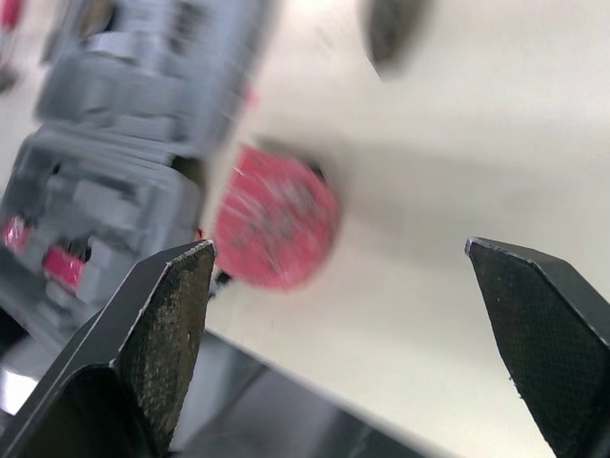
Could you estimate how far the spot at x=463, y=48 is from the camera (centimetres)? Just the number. 15.9
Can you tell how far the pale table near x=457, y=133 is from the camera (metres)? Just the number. 0.152
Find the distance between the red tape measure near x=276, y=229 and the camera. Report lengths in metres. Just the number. 0.171
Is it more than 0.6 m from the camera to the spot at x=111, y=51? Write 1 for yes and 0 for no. 0
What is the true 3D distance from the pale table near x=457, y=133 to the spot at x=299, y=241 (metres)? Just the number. 0.080
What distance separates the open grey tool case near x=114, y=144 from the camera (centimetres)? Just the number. 25.1
